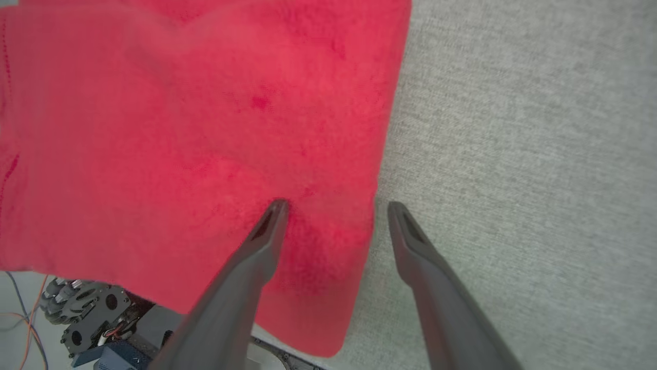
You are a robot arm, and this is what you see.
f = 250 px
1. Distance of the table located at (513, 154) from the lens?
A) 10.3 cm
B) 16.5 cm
A) 10.3 cm
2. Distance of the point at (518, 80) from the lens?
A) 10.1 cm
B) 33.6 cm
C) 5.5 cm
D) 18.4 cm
A) 10.1 cm
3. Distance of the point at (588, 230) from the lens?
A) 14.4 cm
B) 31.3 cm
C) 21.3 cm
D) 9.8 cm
D) 9.8 cm
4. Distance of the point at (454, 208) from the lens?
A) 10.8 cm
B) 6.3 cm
A) 10.8 cm
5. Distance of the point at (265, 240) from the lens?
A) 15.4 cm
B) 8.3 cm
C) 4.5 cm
B) 8.3 cm
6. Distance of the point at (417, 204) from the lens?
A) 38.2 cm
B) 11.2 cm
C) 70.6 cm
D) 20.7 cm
B) 11.2 cm
